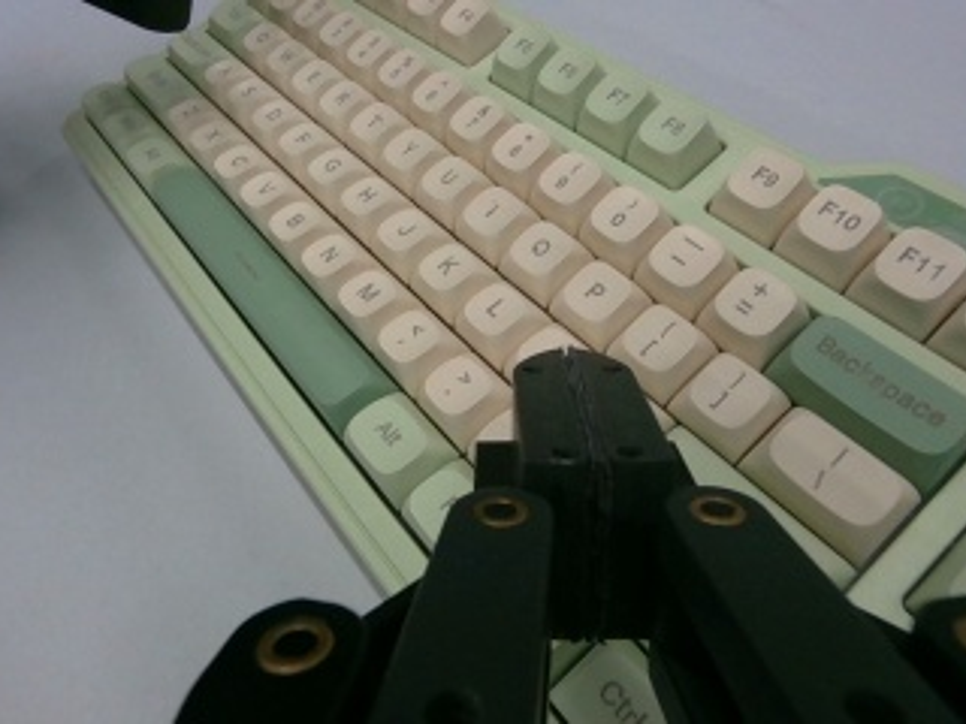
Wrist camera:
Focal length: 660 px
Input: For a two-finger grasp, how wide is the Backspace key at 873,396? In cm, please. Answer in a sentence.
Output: The span of the Backspace key at 873,396 from edge to edge is 2cm.
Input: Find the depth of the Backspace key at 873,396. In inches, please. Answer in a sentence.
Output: Seen from the camera, the Backspace key at 873,396 lies at a depth of 5in.
